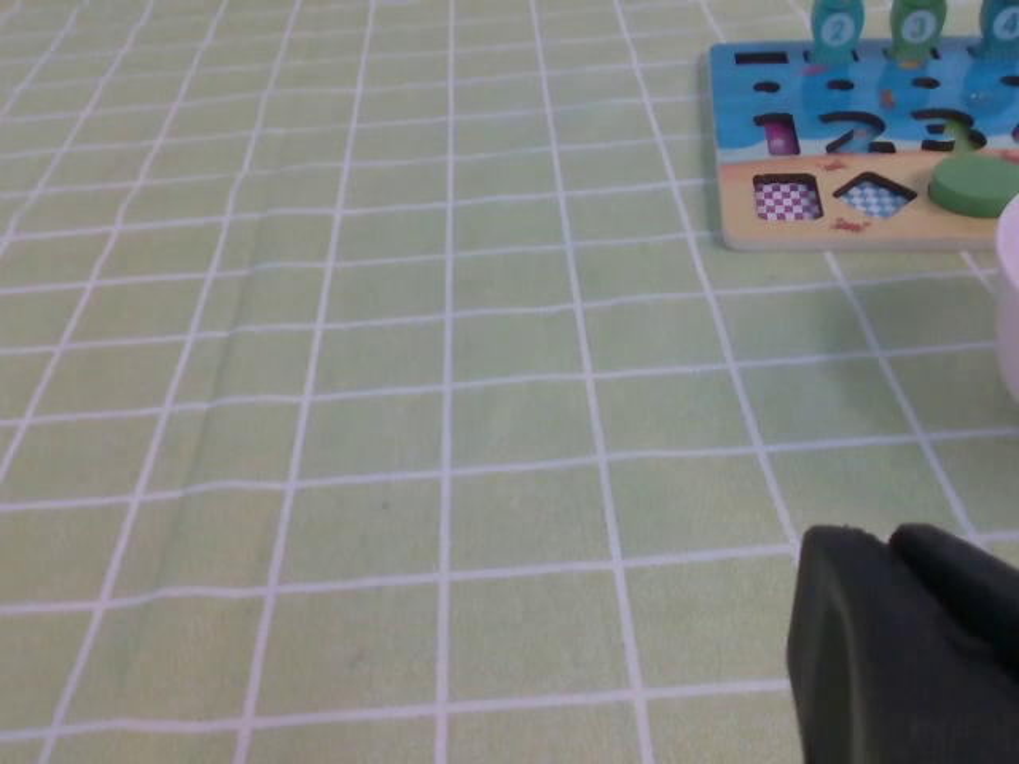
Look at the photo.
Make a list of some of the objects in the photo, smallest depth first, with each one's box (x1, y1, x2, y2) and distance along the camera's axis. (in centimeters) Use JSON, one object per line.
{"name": "green wooden disc", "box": [930, 153, 1019, 218], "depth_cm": 37.5}
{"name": "colorful wooden puzzle board", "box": [710, 38, 1019, 250], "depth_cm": 41.5}

